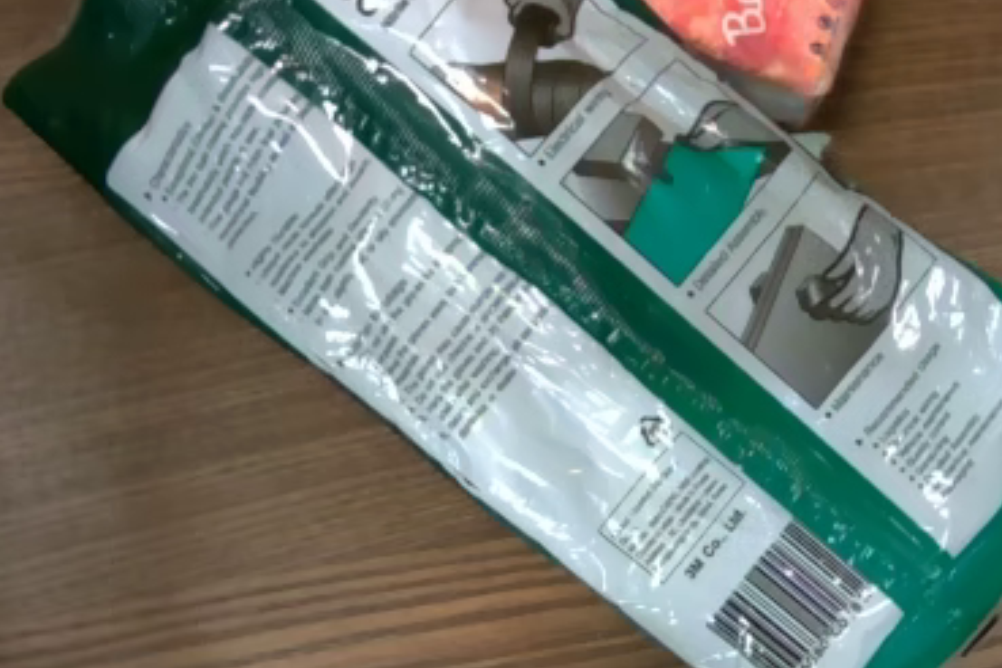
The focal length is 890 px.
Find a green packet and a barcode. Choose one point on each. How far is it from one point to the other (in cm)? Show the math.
Green packet: pixel (767, 414), depth ~ 22.4 cm
Barcode: pixel (788, 609), depth ~ 23.1 cm
Gap in the image plane ~ 5.1 cm
Depth gap = 23.1 - 22.4 = 0.7 cm
Distance = sqrt(gap in the image plane**2 + depth gap**2) = sqrt(5.1**2 + 0.7**2) = 5.1 cm
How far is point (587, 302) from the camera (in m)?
0.217
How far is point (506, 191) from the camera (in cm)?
21.3
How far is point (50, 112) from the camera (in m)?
0.229
